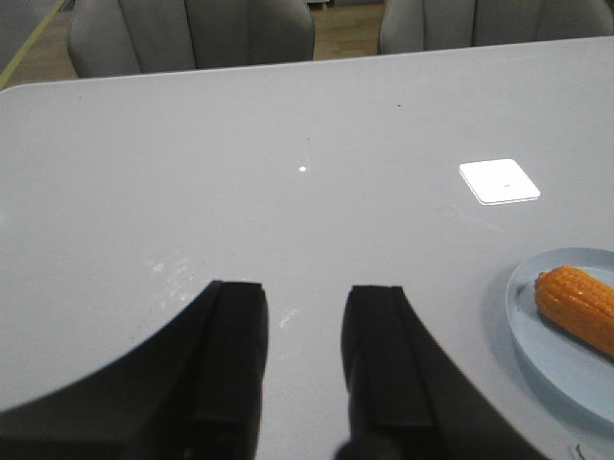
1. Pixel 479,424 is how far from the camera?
7.0 cm
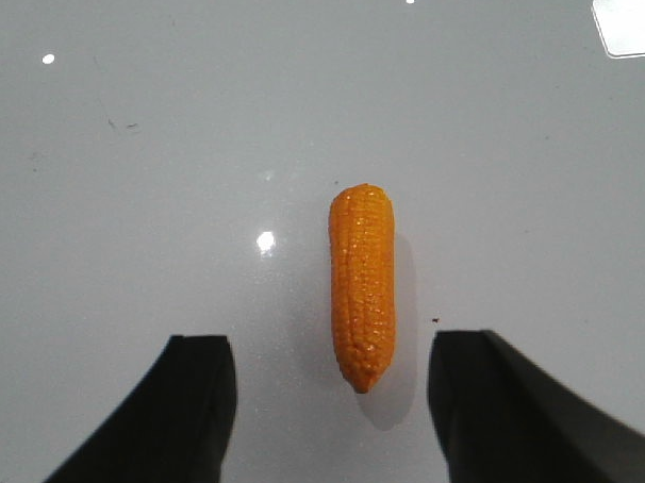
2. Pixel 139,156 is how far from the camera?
45.3 cm
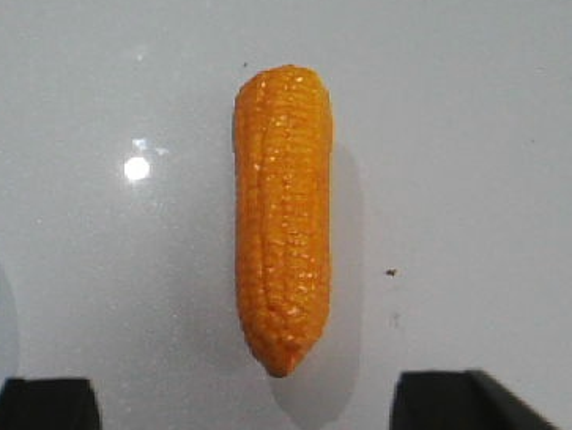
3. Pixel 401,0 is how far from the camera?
40.6 cm
